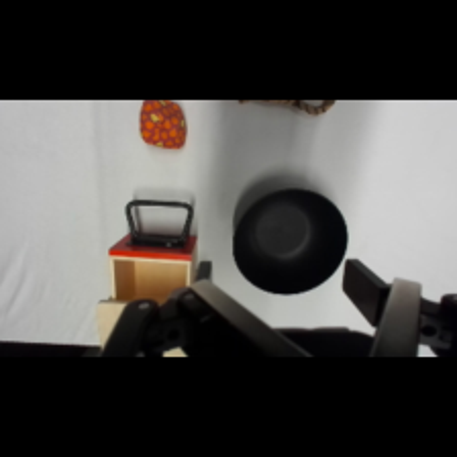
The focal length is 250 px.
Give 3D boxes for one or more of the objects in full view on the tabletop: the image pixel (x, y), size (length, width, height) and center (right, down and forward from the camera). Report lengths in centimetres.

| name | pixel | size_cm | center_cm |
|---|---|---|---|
| black bowl | [290, 241] | [17.2, 15.4, 6.3] | [9.7, 2.1, 40.6] |

